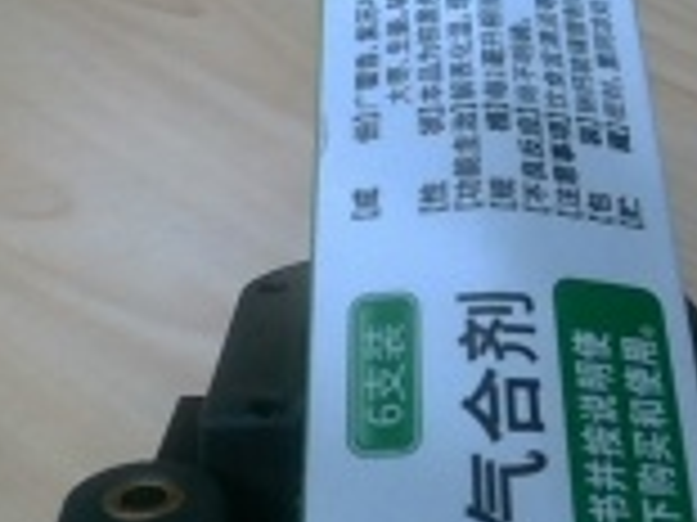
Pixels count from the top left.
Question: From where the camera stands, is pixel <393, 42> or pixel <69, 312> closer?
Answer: pixel <393, 42>

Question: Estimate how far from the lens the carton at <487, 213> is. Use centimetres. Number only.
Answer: 8.1

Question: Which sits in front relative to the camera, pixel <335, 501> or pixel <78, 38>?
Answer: pixel <335, 501>

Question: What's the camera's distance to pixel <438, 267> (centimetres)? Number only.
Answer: 7.8

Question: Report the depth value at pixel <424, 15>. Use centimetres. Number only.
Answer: 9.3

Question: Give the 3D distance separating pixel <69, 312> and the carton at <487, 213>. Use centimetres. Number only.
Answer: 14.8

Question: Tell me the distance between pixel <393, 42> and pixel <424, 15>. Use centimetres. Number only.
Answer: 0.4

